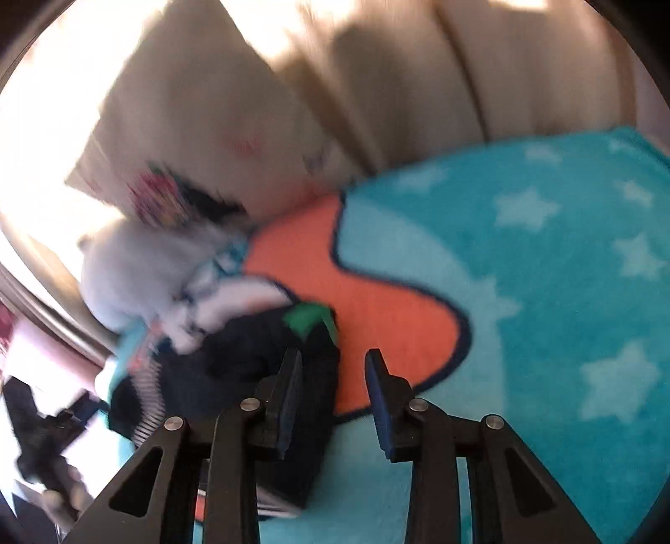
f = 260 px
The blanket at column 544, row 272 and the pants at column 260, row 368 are 22 cm apart.
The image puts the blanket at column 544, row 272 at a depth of 14 cm.
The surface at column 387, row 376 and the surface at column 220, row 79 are 24 cm apart.
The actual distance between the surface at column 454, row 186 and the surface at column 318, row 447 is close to 26 cm.
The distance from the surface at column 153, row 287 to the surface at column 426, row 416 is 42 cm.
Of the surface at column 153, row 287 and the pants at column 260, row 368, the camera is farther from the surface at column 153, row 287.
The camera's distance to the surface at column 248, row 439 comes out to 6 cm.
